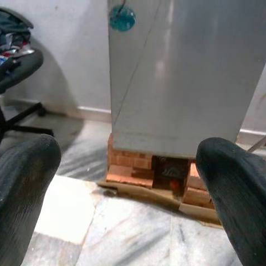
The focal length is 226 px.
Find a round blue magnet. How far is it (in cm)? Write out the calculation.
Pixel: (123, 16)
Edge pixels: (110, 26), (132, 10)
Size in the image = sqrt((132 - 110)**2 + (26 - 10)**2) = 27 px
Actual size ~ 7.6 cm
Depth = focal length * actual size / size in the image = 226 * 7.6 / 27 = 63.6 cm
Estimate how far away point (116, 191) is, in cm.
101.8
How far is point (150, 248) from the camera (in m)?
0.828
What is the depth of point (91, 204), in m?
0.981
